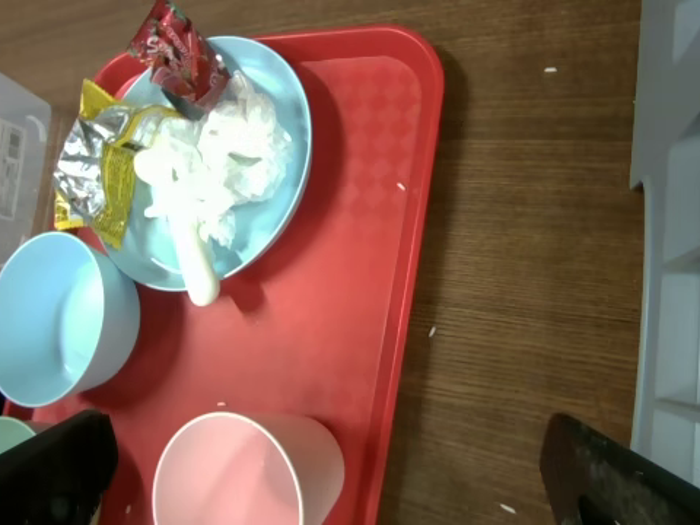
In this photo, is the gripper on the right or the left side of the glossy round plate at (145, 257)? Right
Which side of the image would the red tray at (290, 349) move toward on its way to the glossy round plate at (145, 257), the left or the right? Left
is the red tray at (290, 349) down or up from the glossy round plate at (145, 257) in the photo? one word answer Down
